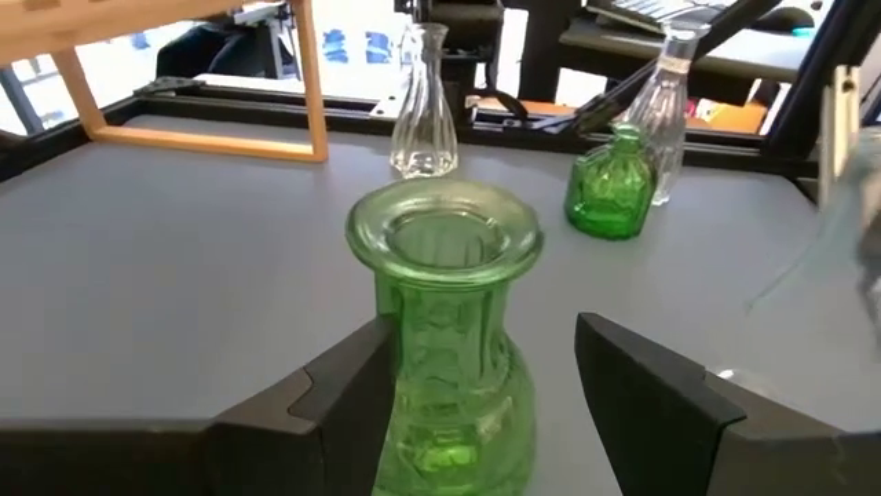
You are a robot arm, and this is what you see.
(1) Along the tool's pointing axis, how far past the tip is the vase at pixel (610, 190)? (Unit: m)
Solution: Approximately 0.236 m.
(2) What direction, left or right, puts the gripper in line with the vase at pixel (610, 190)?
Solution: Right.
